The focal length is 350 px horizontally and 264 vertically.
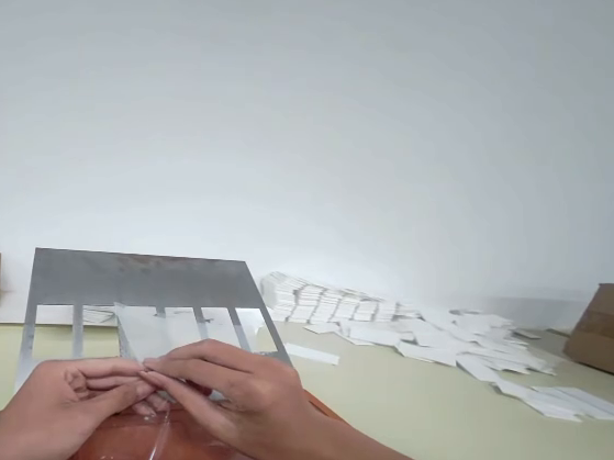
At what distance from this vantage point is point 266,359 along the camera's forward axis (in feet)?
0.682

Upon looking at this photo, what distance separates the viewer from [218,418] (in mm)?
192

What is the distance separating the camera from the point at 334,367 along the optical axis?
1.674 ft

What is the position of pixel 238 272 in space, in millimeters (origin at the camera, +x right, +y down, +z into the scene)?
(-88, 75, 475)

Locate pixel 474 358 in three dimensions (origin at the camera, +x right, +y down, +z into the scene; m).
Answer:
(0.257, 0.280, 0.653)

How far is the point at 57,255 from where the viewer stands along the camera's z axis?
33.1 centimetres

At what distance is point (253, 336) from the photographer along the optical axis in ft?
1.280

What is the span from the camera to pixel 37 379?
0.162 meters

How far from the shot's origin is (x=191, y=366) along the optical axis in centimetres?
19.6

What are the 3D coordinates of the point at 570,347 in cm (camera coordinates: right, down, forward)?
(45.1, 29.6, 80.0)

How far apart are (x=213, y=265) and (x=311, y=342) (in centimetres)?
26.9

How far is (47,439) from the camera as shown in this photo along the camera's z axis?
0.133 m

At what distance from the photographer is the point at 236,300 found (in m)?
0.425
